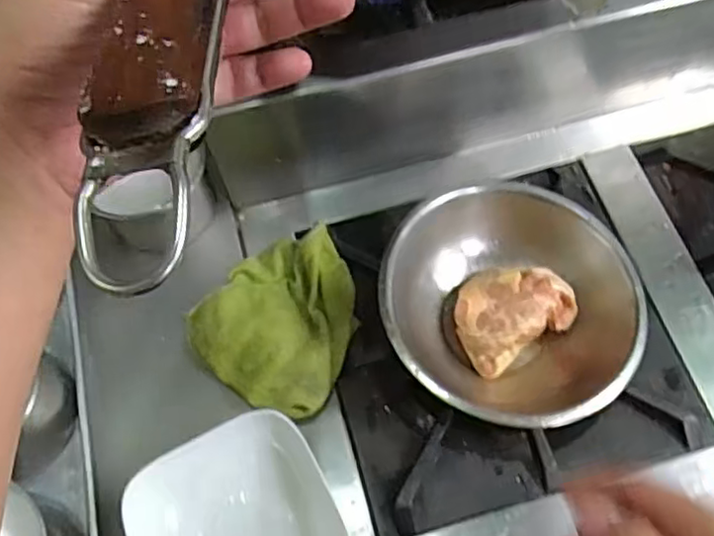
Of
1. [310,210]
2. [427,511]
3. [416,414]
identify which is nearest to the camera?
[427,511]

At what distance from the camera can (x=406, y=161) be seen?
671 mm

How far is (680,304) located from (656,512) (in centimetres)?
32.3

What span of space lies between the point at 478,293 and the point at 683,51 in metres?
0.345

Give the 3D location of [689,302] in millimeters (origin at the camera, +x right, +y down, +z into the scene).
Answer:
(306, 31, 614)

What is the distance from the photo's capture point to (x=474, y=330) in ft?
1.889

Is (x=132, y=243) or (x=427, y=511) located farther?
(x=132, y=243)

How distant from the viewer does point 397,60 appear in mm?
580

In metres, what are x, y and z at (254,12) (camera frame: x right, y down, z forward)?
(-0.042, -0.104, 0.273)

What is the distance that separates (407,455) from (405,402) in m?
0.053

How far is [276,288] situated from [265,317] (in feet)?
0.128

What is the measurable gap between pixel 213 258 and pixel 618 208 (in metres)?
0.407

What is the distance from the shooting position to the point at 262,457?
527mm

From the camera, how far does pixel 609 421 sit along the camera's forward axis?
568mm

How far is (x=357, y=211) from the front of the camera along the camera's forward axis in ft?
2.239

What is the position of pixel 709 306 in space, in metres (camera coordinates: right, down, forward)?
(0.323, 0.035, 0.612)

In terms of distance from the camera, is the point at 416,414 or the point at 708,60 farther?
the point at 708,60

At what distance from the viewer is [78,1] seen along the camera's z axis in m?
0.201

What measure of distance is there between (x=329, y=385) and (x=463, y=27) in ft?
1.075

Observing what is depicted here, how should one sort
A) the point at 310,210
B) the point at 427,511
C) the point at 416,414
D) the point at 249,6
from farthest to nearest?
1. the point at 310,210
2. the point at 416,414
3. the point at 427,511
4. the point at 249,6

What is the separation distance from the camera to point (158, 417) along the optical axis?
622 millimetres

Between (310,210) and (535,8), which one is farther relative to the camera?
(310,210)

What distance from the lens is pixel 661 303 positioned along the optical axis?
618 millimetres
